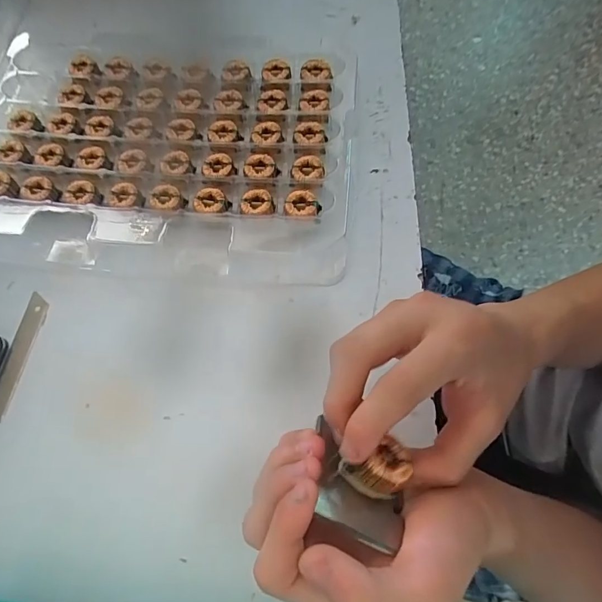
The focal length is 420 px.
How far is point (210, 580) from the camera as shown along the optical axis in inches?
10.58

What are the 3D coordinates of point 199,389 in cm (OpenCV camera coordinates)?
(-7.7, 6.7, 31.4)

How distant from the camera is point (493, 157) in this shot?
119.6 cm

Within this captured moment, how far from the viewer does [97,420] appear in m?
0.31

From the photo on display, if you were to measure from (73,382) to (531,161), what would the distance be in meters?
1.27

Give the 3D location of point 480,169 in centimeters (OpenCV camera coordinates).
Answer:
(49.6, -36.5, 119.5)

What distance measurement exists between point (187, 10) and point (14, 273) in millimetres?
421

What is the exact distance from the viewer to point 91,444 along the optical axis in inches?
11.88

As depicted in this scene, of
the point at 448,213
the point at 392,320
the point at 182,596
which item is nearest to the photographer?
the point at 392,320

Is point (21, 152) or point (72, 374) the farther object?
point (21, 152)

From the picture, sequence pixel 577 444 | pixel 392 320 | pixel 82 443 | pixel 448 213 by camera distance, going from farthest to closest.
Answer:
pixel 448 213, pixel 577 444, pixel 82 443, pixel 392 320

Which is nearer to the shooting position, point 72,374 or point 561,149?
point 72,374

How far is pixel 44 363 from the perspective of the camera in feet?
1.05

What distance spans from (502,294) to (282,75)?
0.34 metres

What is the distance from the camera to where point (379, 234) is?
35.6 centimetres

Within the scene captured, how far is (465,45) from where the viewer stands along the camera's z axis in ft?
4.15

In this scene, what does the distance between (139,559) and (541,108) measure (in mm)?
1429

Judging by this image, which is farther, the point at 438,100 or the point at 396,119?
the point at 438,100

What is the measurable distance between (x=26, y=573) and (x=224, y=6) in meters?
0.62

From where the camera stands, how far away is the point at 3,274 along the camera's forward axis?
1.142 feet

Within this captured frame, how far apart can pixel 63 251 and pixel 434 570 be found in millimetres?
341

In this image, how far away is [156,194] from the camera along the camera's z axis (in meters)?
0.35

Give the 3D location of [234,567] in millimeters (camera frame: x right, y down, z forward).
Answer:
(-44, 174, 273)
